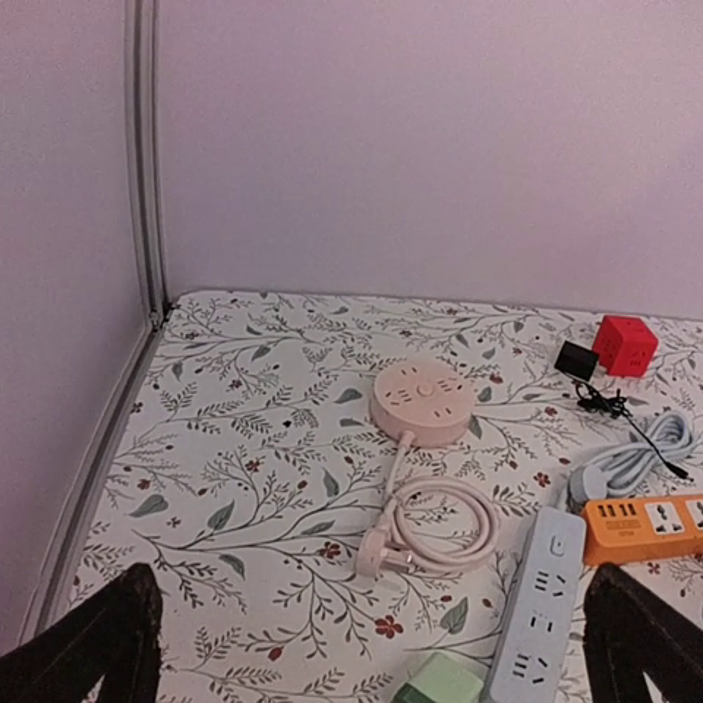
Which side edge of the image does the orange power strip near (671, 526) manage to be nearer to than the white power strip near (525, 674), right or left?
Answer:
Right.
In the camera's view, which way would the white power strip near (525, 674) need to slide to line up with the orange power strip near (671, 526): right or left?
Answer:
Right.
